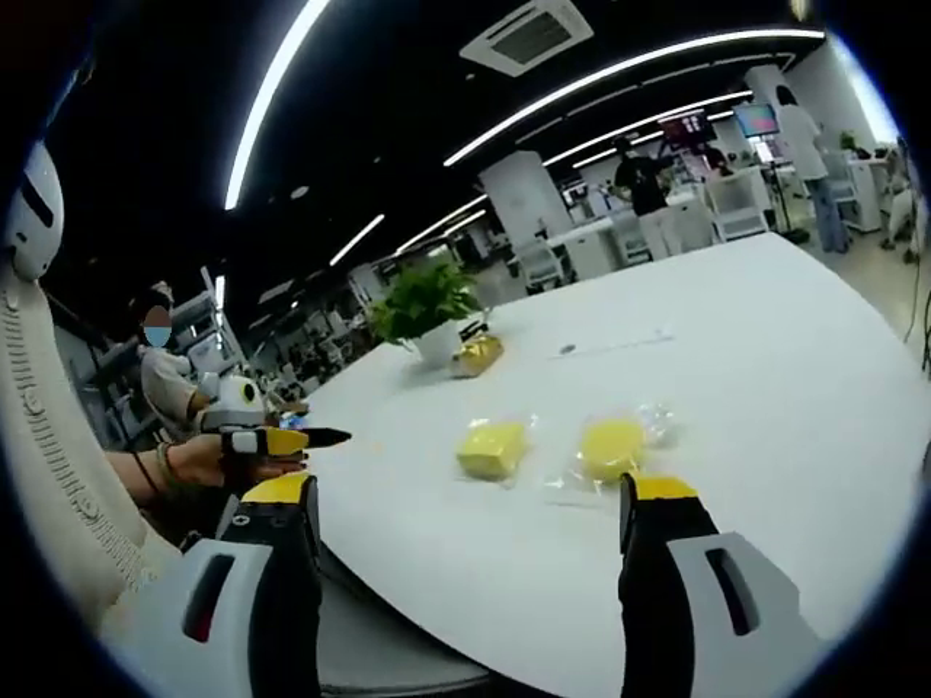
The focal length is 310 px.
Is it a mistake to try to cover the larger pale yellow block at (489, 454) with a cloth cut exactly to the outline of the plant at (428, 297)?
No.
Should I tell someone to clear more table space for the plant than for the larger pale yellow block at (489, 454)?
Yes.
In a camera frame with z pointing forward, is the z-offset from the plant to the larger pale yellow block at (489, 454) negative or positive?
Negative.
